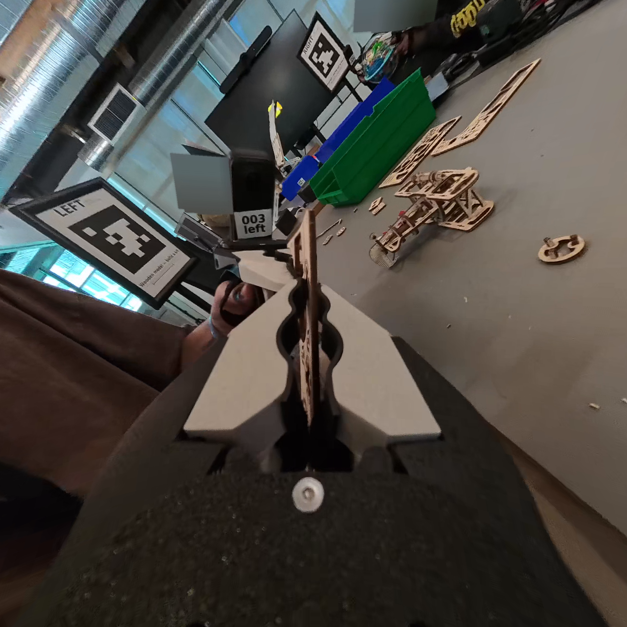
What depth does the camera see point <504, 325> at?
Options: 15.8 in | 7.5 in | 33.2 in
7.5 in
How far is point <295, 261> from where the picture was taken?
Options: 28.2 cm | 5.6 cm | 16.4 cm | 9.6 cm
16.4 cm
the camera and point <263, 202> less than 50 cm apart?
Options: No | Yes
Yes
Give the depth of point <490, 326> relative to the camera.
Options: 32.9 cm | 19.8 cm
19.8 cm
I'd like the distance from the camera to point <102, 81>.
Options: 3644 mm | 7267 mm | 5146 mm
3644 mm
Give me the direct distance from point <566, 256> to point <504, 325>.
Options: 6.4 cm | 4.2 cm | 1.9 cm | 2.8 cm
6.4 cm
